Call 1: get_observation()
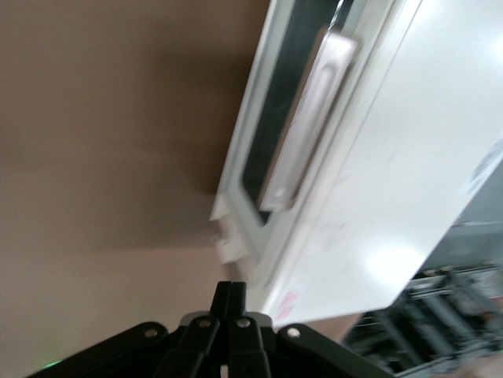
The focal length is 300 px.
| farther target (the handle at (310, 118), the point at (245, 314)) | the handle at (310, 118) |
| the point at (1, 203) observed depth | 34.4cm |
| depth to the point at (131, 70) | 31.6cm |
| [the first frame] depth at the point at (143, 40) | 30.5cm |
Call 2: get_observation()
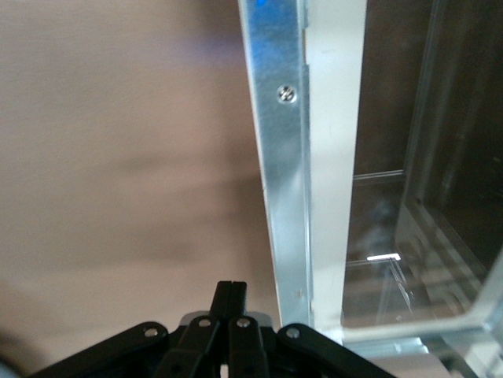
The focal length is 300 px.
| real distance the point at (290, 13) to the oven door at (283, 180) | 6.2cm |
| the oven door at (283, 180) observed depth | 12.8cm |
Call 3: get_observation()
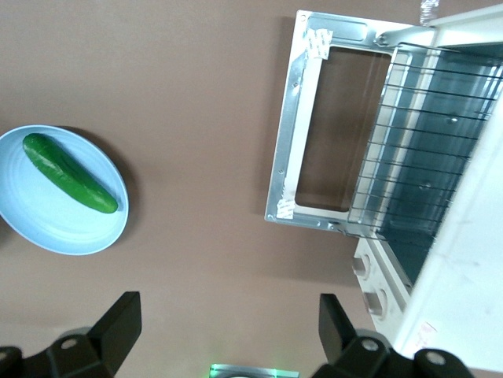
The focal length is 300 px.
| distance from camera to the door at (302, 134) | 41.6cm |
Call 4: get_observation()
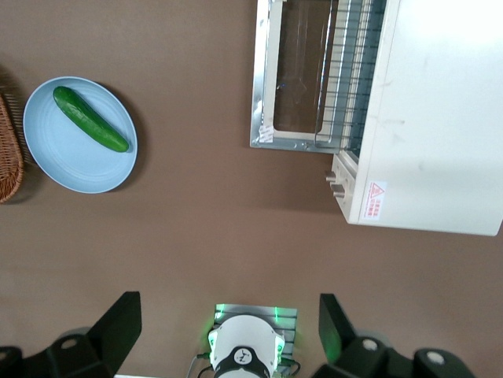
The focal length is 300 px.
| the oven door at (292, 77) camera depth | 54.9cm |
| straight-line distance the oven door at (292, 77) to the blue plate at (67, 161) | 48.2cm |
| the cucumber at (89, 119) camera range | 55.6cm |
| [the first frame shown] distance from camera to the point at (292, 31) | 29.2cm |
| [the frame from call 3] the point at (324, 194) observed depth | 48.6cm |
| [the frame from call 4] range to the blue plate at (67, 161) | 61.9cm |
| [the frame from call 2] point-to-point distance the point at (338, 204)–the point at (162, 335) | 9.1cm |
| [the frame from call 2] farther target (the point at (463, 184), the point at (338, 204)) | the point at (463, 184) |
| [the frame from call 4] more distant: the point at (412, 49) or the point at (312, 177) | the point at (312, 177) |
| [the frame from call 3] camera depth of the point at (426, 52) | 36.9cm |
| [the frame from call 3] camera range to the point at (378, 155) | 42.1cm |
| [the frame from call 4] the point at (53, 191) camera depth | 65.4cm |
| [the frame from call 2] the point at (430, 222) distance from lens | 19.6cm |
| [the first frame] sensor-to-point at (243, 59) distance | 35.2cm |
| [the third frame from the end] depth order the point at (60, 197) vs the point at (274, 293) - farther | the point at (274, 293) |
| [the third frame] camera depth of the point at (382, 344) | 9.5cm |
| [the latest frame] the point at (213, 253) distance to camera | 68.3cm |
